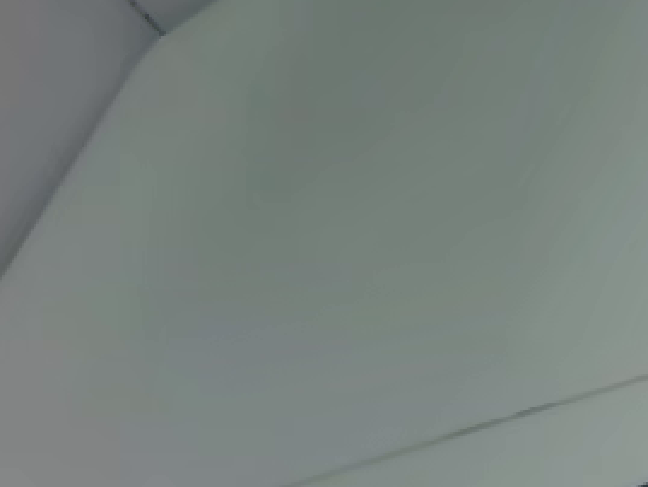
From the viewpoint of this photo, point (413,100) is 75.5 centimeters away.
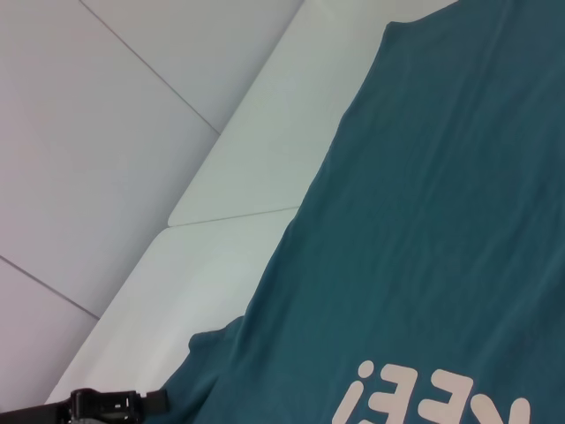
From the viewpoint of this photo, the table at (238,256) is 61.8 centimeters away.
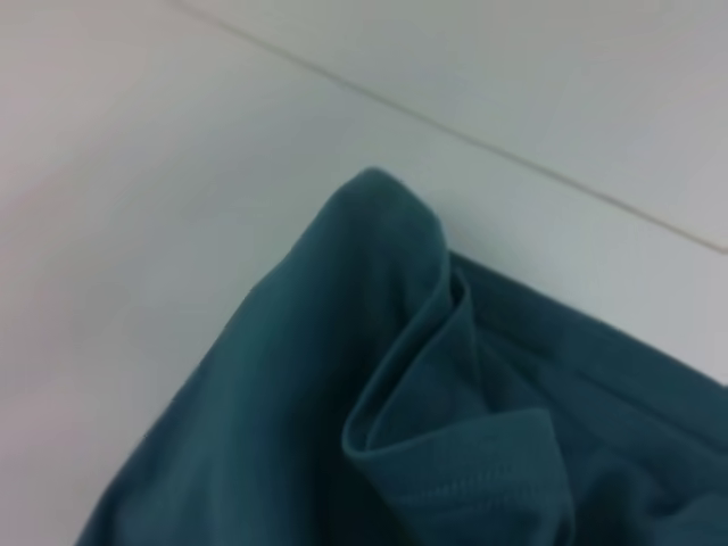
From the viewpoint of this photo, point (618,123) is 34.7 centimeters away.
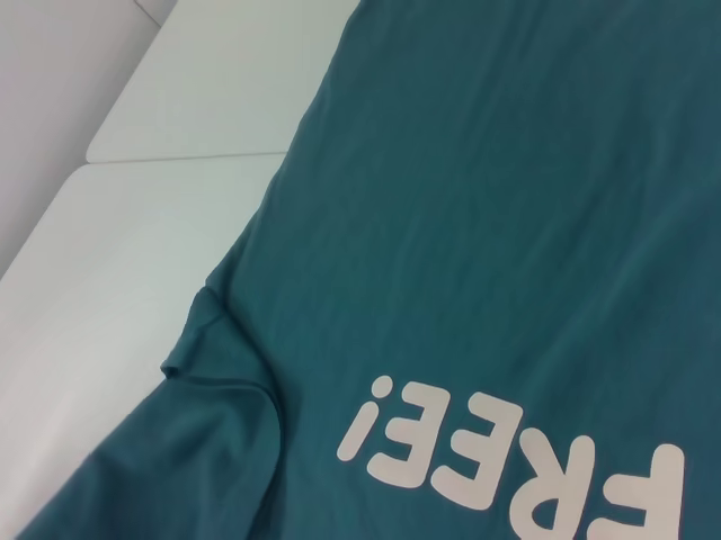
From the viewpoint of this photo, point (42,140) is 78.1 centimeters away.
